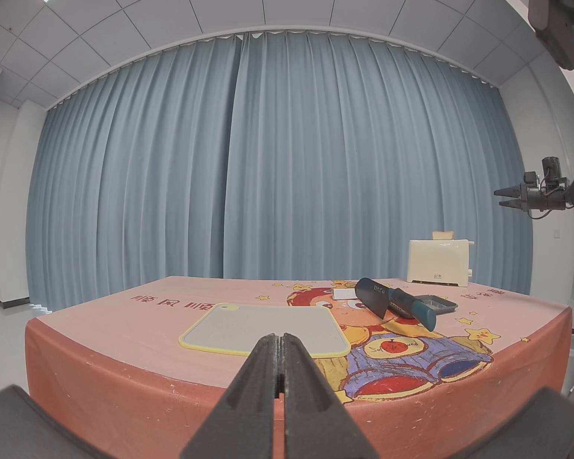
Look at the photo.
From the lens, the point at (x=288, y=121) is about 126.0 centimetres away.
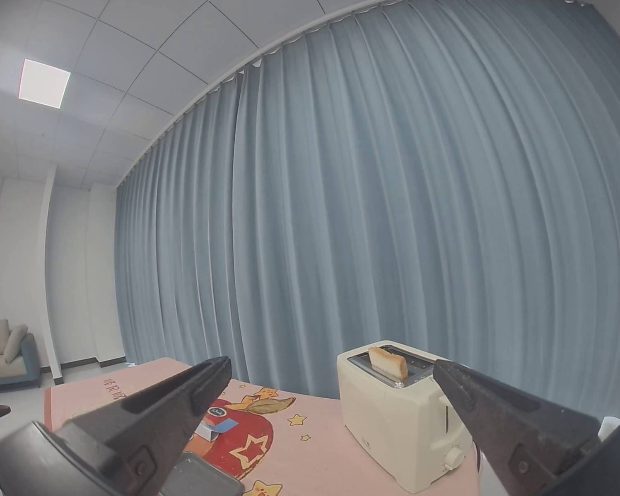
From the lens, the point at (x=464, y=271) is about 73.1 centimetres away.
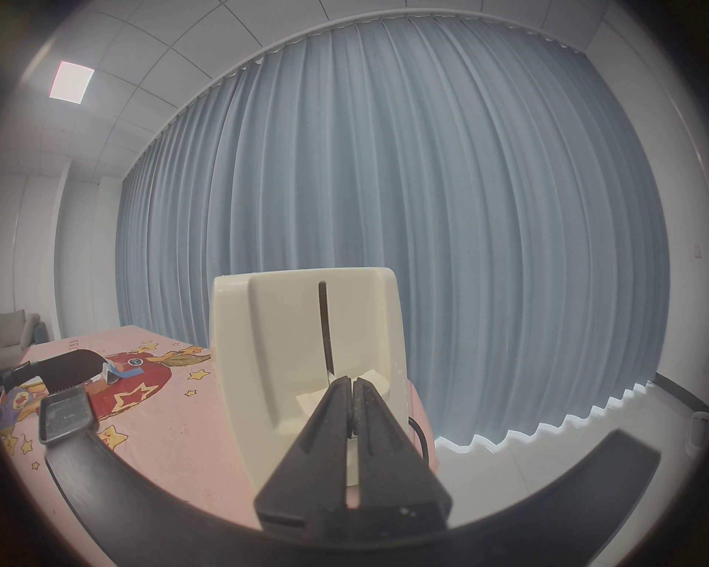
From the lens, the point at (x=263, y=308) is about 9.0 centimetres away.
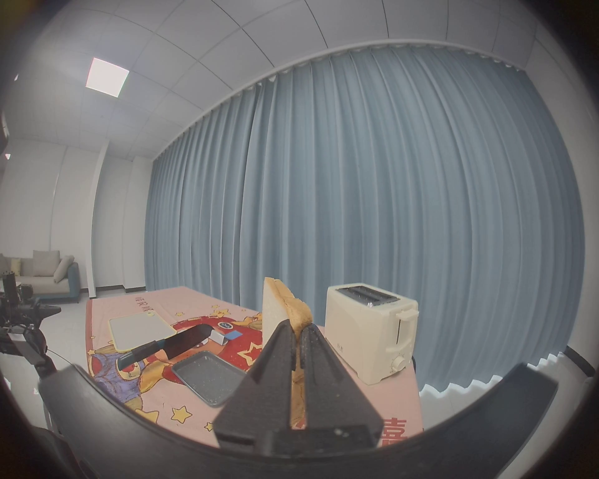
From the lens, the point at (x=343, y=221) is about 95.9 centimetres away.
